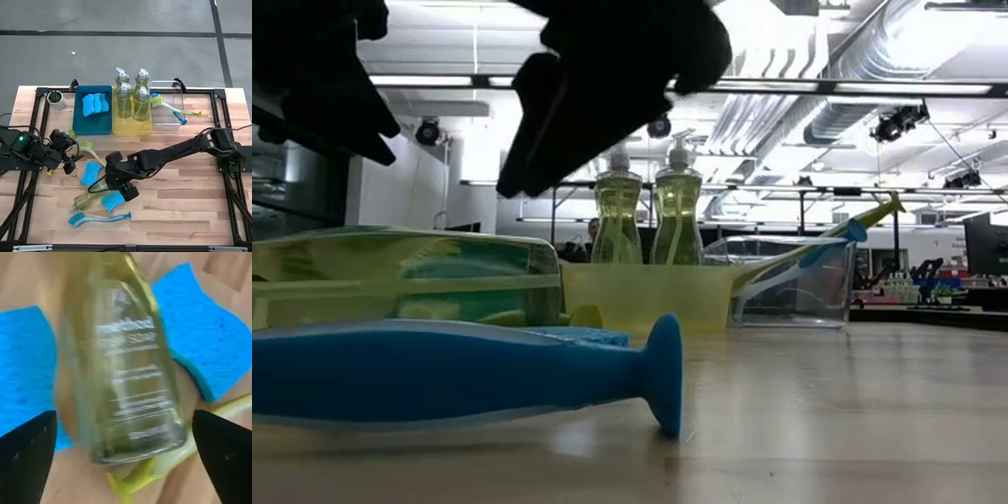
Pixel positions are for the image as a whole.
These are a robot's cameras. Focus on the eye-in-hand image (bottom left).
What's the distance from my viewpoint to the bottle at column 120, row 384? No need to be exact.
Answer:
13 cm
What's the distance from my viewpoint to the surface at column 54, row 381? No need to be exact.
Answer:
17 cm
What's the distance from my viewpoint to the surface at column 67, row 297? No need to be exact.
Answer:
15 cm
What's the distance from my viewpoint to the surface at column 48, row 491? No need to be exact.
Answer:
18 cm
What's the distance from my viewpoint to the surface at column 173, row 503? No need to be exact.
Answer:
20 cm
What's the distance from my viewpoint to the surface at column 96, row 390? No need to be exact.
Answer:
14 cm
